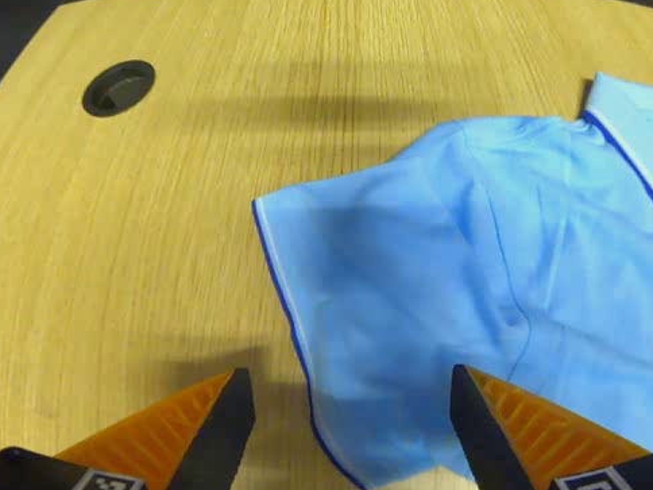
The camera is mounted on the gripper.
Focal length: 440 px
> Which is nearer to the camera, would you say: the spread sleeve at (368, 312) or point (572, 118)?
the spread sleeve at (368, 312)
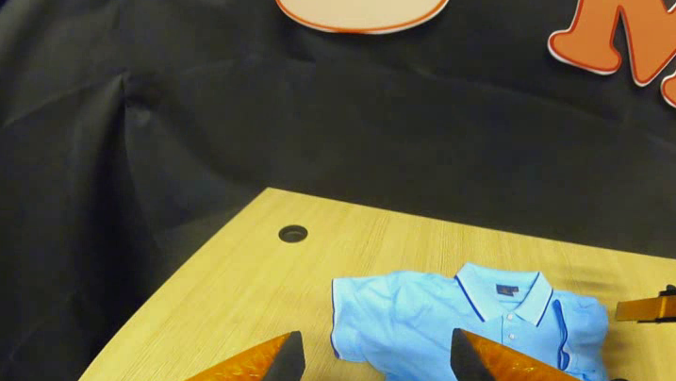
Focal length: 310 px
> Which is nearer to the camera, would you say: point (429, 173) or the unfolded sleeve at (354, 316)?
the unfolded sleeve at (354, 316)
